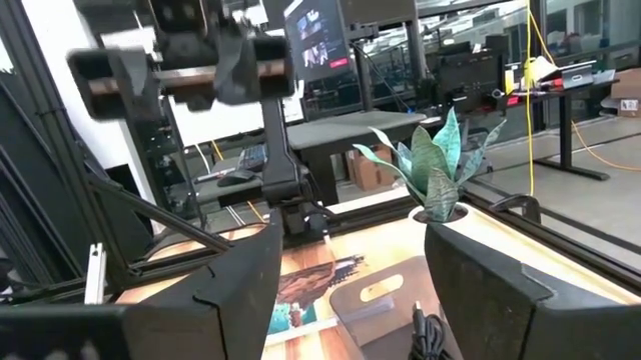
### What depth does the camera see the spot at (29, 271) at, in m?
2.13 metres

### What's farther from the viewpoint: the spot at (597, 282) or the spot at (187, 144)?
The spot at (187, 144)

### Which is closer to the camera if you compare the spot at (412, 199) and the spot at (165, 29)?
The spot at (165, 29)

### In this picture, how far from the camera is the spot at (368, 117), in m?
1.34 metres

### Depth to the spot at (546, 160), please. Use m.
3.08 metres

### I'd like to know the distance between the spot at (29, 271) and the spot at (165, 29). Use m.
2.72 metres

